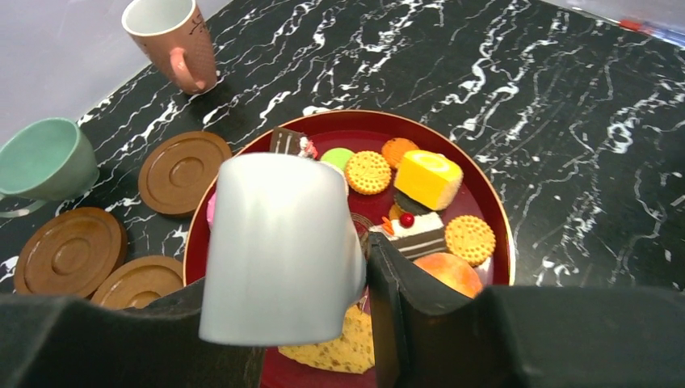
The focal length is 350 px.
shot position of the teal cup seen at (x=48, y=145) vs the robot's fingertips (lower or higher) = higher
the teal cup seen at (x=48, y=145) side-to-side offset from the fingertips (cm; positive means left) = 31.8
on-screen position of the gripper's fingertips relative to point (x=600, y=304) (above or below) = above
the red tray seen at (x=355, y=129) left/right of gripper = right
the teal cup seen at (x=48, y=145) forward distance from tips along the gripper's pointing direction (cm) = 21.4
